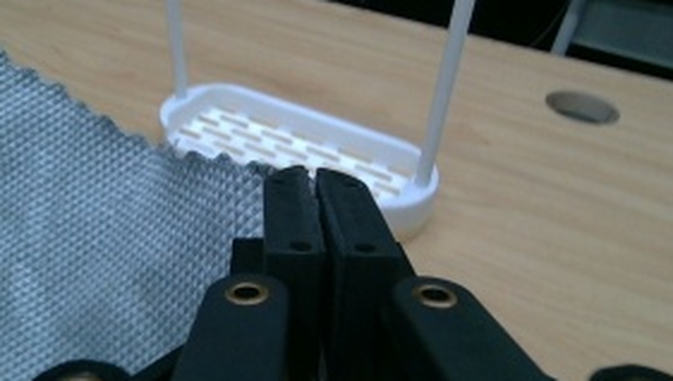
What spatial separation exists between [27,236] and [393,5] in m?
1.972

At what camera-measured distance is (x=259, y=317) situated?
67 mm

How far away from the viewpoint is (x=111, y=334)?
122 millimetres

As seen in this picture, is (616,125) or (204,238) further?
(616,125)

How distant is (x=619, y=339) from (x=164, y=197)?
8.00 inches

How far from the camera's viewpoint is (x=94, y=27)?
1.457 feet

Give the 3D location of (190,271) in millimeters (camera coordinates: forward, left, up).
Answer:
(114, 33, -18)

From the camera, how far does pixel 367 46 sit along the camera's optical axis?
0.454m

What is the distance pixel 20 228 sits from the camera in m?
0.141

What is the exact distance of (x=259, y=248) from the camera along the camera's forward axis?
0.092m

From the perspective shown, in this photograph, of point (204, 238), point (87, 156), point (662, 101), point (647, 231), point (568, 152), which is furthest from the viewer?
point (662, 101)

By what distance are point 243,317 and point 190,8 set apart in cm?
48.8

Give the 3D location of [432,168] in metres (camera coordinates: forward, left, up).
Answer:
(0.259, -0.045, 0.010)

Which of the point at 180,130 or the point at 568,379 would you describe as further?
the point at 180,130

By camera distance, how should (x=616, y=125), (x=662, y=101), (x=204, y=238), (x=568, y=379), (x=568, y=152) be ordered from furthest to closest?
(x=662, y=101), (x=616, y=125), (x=568, y=152), (x=568, y=379), (x=204, y=238)

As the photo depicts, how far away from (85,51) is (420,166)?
1.004 ft

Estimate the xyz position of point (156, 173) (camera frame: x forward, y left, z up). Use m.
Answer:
(0.129, 0.046, 0.004)

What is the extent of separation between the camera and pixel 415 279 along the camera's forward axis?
0.078 meters

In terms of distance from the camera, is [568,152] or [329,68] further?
[329,68]

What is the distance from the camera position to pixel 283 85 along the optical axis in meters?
0.387

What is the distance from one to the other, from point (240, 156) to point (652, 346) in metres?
0.210

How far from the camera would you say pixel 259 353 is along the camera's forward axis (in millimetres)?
60

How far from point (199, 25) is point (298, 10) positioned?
0.101m
